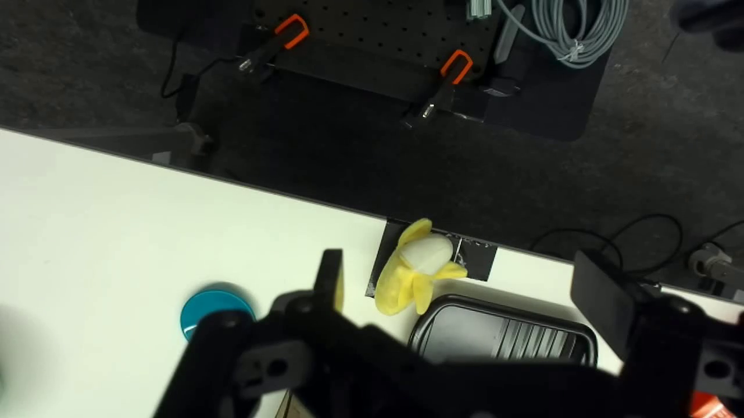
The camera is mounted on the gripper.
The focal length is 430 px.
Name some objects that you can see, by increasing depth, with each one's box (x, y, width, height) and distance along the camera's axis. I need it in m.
- yellow banana plush toy: [375, 219, 92, 96]; 0.497 m
- coiled gray cable: [496, 0, 133, 69]; 0.515 m
- orange and black clamp: [239, 14, 70, 60]; 0.525 m
- orange and black clamp: [402, 49, 71, 79]; 0.528 m
- black dish rack: [409, 294, 189, 73]; 0.574 m

